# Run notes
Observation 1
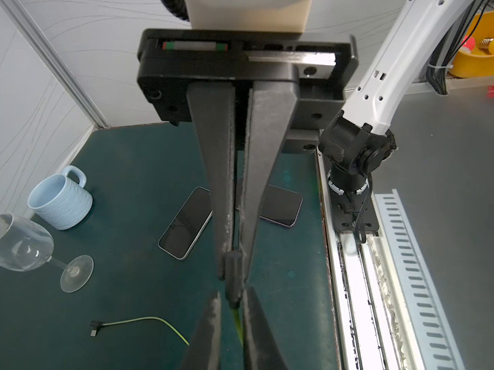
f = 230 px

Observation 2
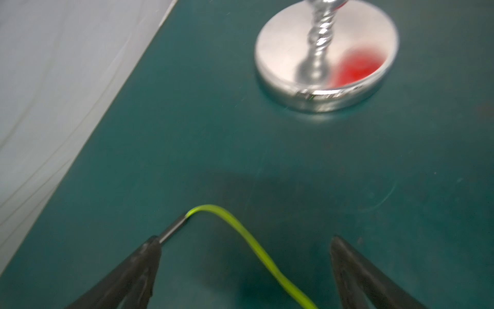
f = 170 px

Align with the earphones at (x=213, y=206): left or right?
Left.
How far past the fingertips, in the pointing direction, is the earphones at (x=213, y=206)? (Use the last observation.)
5.7 cm.
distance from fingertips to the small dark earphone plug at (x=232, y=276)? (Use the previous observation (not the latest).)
1.1 cm.
